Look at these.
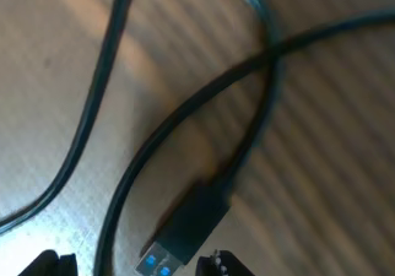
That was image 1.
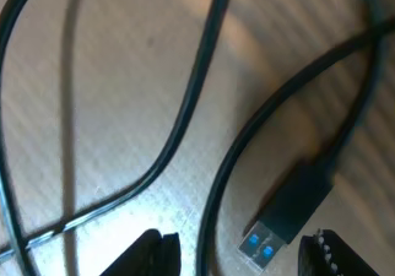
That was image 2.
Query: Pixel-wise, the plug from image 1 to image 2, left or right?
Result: right
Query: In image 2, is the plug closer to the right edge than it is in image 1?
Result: yes
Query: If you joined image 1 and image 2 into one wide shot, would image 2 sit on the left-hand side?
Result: yes
